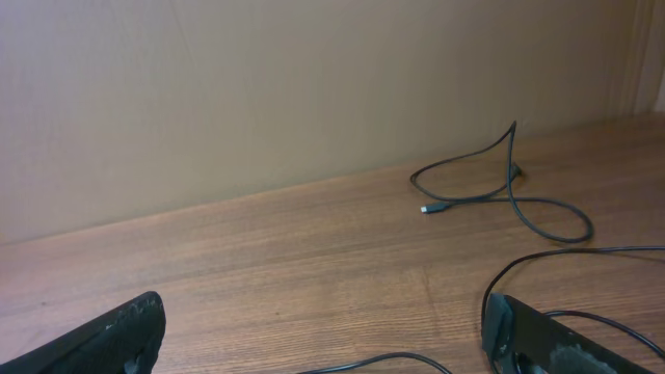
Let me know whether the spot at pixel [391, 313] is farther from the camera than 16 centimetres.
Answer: yes
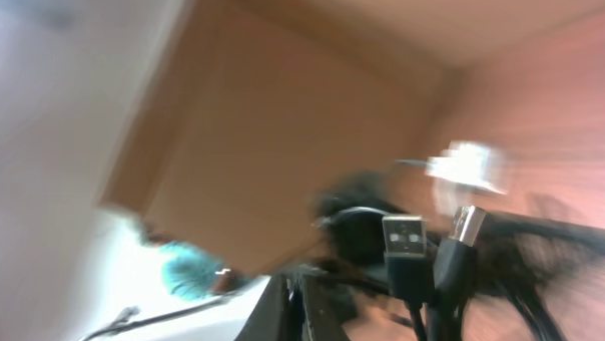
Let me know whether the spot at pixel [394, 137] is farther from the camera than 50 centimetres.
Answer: yes
